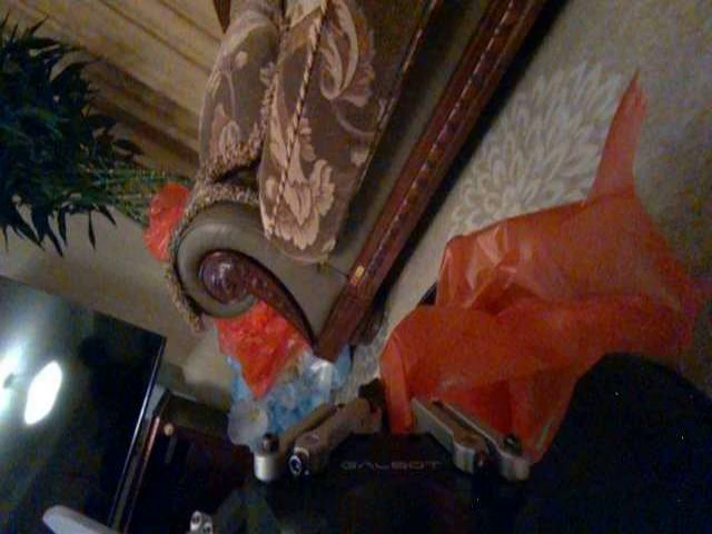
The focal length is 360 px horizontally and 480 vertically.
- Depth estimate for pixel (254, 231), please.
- 92.5 cm
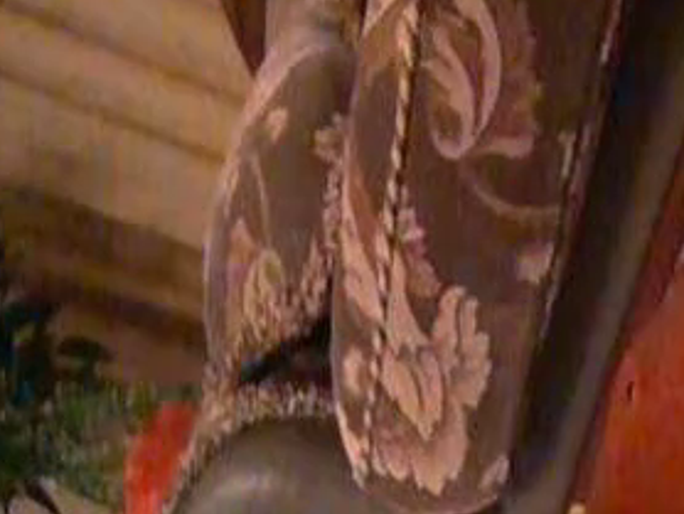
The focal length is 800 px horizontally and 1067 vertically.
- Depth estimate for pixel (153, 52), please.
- 246.5 cm
